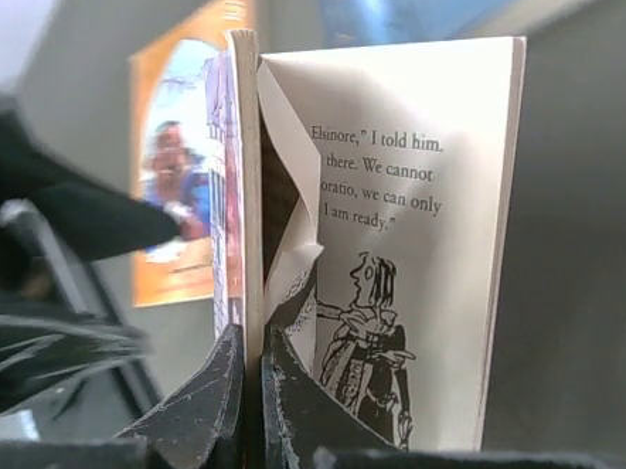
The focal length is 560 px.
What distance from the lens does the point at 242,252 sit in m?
0.12

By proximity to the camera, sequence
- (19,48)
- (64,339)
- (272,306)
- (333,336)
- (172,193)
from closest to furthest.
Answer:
(272,306), (333,336), (64,339), (172,193), (19,48)

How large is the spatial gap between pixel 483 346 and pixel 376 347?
0.101 feet

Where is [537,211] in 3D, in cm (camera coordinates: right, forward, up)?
(9.6, 24.6, 0.9)

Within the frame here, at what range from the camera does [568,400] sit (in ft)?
0.75

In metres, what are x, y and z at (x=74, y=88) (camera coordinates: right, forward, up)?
(-0.220, 0.499, 0.134)

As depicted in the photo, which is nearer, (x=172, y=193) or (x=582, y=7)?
(x=582, y=7)

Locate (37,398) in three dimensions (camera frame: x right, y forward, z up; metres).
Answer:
(-0.122, 0.234, -0.073)

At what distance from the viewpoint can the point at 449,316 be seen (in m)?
0.15

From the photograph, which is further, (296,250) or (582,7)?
(582,7)

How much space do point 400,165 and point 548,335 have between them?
12.7 centimetres

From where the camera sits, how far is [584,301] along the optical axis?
23.1 centimetres

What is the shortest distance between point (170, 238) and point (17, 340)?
0.10 meters

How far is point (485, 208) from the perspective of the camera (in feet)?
0.47

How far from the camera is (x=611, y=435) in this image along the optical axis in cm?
21.8

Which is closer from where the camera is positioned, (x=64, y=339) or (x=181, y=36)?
(x=64, y=339)

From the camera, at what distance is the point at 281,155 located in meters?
0.14

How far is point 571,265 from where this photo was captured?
0.23 m

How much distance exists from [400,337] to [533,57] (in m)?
0.16

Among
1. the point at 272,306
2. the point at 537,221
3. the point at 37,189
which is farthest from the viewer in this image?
the point at 37,189

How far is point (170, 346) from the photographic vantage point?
0.38 meters

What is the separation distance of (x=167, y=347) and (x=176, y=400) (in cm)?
30.2

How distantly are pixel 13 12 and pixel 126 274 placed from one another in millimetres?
388
